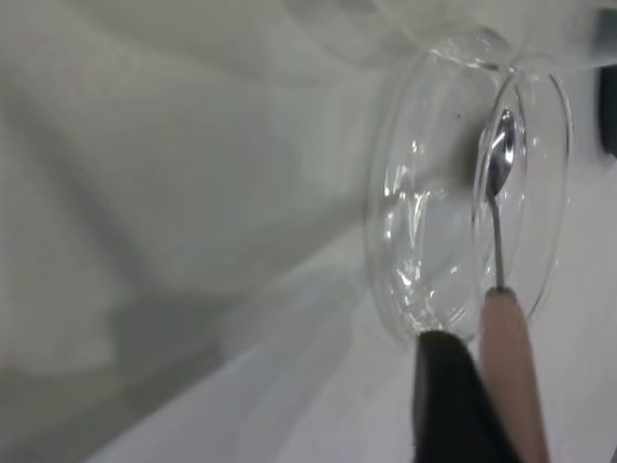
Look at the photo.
Q: What distance is the spot at (134, 457) from the camera at? Roughly is fine.
A: Around 11 cm.
Q: How far back from the lens is the spot at (250, 366)? Roughly is fine.
A: Around 13 cm.
Q: Distance of the spot at (435, 303) from camera < 48 cm? Reply YES or NO.
A: YES.
Q: which is nearer, the spot at (131, 462) or the spot at (308, 404)
A: The spot at (131, 462).
Q: which is nearer, the spot at (477, 34) or the spot at (86, 453)
A: The spot at (86, 453).
Q: How far would I have to move to get from the spot at (134, 457) to the spot at (477, 34) in a straight line? Roughly is fine.
A: Around 15 cm.
